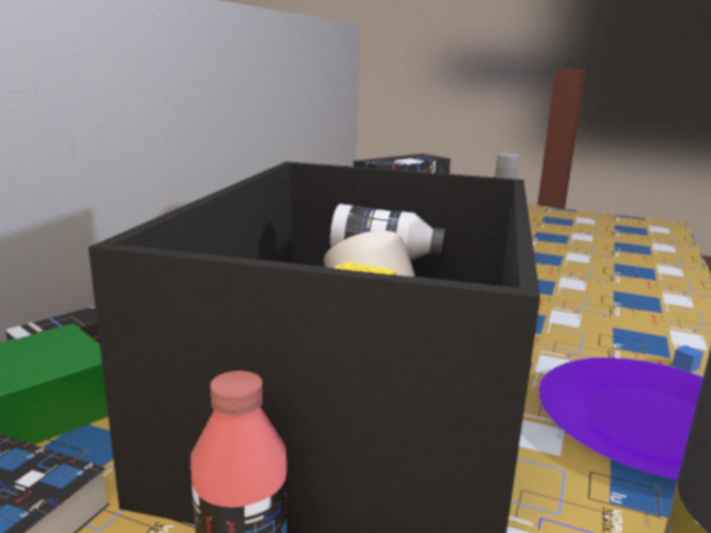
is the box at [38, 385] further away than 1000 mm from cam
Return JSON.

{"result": false}

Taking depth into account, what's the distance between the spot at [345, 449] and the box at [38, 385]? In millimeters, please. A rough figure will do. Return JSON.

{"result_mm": 310}

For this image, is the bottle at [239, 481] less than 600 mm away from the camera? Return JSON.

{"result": true}

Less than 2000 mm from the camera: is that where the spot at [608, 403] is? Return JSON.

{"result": true}

